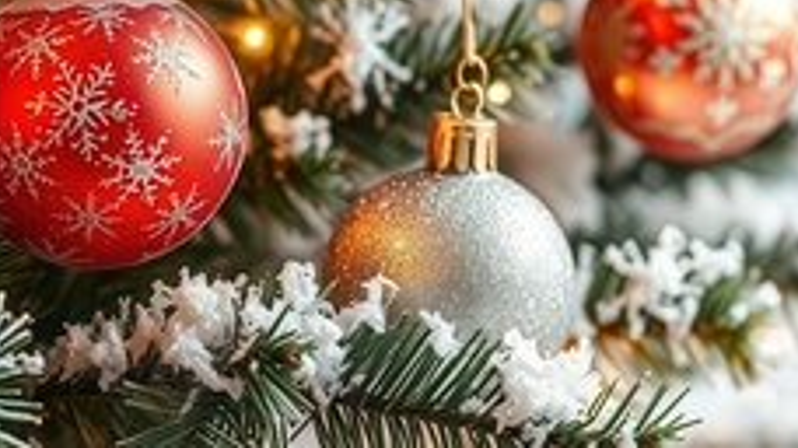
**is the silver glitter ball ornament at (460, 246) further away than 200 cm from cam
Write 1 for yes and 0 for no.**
0

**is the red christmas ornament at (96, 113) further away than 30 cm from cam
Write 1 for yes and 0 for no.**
1

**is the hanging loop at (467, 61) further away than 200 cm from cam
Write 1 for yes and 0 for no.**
0

